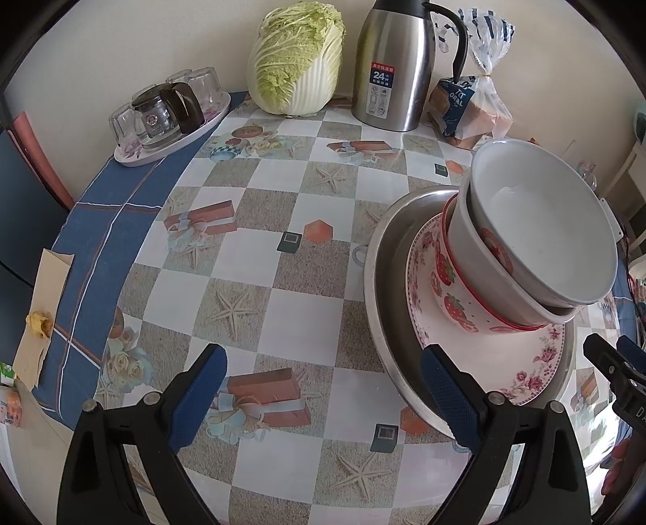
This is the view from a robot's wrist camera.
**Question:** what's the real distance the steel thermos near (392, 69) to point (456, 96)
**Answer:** 11.7 centimetres

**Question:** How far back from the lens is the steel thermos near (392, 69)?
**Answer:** 25.2 centimetres

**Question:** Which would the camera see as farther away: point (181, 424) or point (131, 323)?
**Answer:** point (131, 323)

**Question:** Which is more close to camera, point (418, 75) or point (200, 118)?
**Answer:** point (418, 75)

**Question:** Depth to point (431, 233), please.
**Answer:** 19.4 centimetres

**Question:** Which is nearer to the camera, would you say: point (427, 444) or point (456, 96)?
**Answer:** point (427, 444)

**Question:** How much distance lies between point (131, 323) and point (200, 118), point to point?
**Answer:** 34.1 centimetres

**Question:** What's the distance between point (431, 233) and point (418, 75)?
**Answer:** 27.9 centimetres

